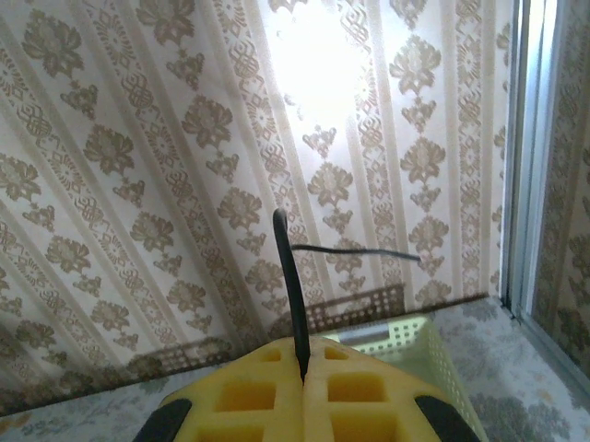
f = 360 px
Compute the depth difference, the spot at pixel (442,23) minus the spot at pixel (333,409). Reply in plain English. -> The gap is 15.1 inches.
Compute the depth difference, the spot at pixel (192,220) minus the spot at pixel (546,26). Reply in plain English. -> The gap is 4.9 inches.
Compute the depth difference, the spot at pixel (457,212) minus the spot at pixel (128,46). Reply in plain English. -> The gap is 6.1 inches.
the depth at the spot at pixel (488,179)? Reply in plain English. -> The spot at pixel (488,179) sits about 21.9 inches away.
